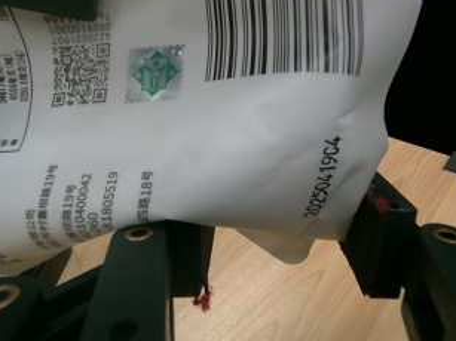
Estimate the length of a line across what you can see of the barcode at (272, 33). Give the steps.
Actual size ≈ 2.9 cm
Opposite edges: (208, 33), (363, 33)
Size in the image = 363 − 208 = 155 px
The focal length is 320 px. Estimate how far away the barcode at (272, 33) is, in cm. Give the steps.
Distance = focal length × actual size / size in the image = 320 × 2.9 / 155 = 6.0 cm
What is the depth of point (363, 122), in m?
0.062
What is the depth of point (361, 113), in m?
0.061
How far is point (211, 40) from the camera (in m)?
0.062
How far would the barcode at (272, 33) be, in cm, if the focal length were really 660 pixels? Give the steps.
Distance = focal length × actual size / size in the image = 660 × 2.9 / 155 = 12.3 cm
